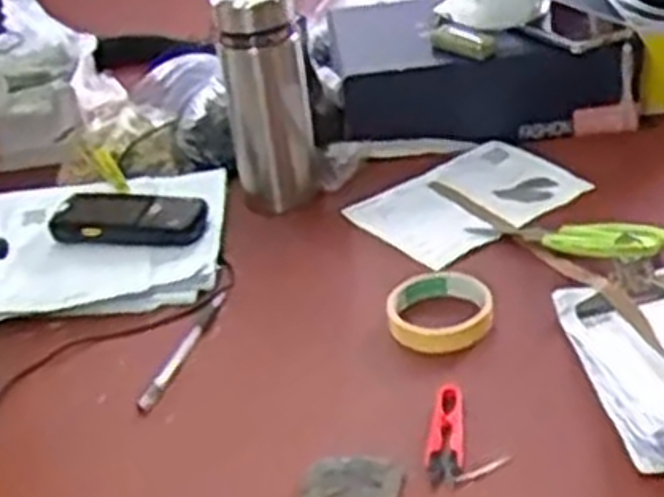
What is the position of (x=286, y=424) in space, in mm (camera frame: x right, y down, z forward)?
(-33, 131, 844)

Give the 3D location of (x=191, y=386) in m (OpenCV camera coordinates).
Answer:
(-0.111, 0.109, 0.899)

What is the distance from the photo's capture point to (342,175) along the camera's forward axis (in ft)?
3.658

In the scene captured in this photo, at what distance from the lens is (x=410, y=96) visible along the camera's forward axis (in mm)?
1126

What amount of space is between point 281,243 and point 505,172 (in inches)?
9.41

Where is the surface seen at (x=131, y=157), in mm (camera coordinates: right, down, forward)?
(-210, -95, 1179)

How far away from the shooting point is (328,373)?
0.890 m

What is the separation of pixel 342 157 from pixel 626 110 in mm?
299

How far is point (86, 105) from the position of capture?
1246 millimetres

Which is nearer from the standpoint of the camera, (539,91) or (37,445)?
(37,445)

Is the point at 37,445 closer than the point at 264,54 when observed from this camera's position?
Yes

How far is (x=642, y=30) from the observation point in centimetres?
112.5

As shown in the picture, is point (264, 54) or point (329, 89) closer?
point (264, 54)

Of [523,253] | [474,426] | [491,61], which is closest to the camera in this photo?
[474,426]

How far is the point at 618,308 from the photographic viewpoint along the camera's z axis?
0.894m

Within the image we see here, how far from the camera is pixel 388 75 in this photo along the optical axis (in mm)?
1128

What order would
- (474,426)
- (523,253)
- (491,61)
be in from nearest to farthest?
(474,426)
(523,253)
(491,61)

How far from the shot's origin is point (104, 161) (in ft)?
3.905

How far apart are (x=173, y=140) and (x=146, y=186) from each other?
0.293 ft

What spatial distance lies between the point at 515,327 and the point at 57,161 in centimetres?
61.7

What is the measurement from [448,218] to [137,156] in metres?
0.346

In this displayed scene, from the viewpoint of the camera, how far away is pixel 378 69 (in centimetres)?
113.0

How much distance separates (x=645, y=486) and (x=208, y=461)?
0.309 meters
